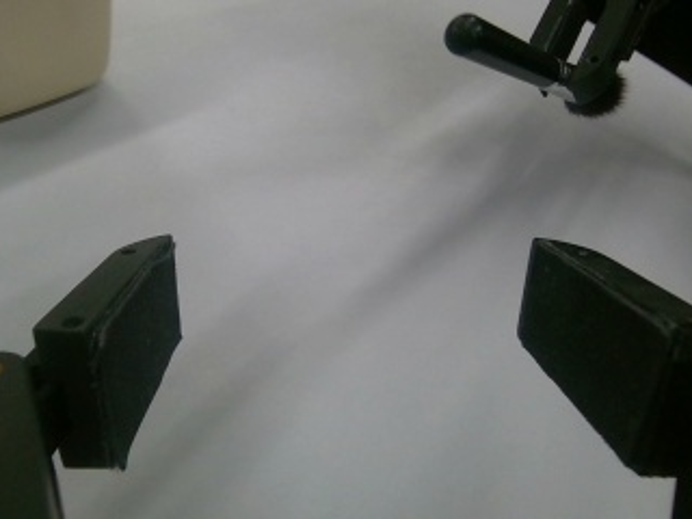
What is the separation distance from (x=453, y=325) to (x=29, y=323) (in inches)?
6.35

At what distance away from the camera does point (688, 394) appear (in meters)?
0.072

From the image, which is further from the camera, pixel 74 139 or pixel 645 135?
pixel 645 135

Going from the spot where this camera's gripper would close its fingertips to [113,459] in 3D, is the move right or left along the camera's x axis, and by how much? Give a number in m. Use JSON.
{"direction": "left", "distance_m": 0.035}

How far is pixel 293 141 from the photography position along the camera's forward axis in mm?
237

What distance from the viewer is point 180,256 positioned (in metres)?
0.175

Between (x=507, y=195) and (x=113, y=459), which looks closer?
(x=113, y=459)

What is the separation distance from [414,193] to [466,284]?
56 millimetres

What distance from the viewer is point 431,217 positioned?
0.243 meters

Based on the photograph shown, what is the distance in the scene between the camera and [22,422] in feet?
0.173

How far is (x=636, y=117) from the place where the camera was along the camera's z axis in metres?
0.406

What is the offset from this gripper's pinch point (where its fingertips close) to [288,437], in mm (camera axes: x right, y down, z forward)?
(-18, 51, 38)

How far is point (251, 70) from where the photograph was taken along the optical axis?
0.849 feet

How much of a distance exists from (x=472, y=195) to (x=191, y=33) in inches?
7.19

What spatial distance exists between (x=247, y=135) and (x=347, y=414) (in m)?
0.140

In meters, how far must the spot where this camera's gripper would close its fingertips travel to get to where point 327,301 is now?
0.076

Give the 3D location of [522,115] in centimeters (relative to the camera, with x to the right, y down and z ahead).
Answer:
(12.3, -10.1, 34.1)

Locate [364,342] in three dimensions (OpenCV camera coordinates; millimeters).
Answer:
(7, 32, 184)

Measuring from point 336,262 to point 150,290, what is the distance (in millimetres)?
123

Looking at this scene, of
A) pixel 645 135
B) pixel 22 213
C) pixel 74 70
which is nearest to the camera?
pixel 22 213

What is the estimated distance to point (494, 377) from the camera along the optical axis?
0.199 meters

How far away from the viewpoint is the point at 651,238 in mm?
308

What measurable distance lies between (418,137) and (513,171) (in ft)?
0.210

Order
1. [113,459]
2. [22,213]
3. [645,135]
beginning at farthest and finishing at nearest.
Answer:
[645,135], [22,213], [113,459]

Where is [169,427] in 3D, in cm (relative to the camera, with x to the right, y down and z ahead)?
(-5.4, 5.2, 14.0)

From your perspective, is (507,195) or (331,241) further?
(507,195)

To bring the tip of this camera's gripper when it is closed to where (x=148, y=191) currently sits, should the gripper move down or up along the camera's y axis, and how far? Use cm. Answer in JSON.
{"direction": "up", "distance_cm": 3.6}
